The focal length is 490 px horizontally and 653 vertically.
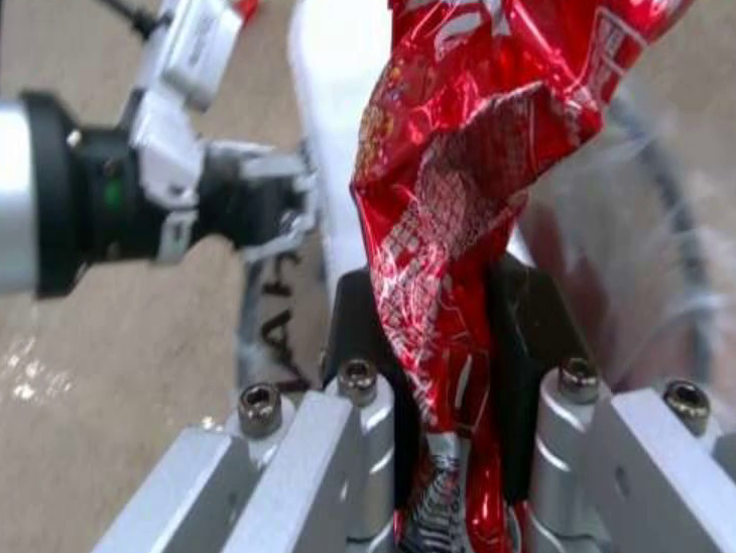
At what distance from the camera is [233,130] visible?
2.718ft

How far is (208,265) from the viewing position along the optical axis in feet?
2.423

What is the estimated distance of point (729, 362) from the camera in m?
0.525

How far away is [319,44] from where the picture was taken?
0.268 meters
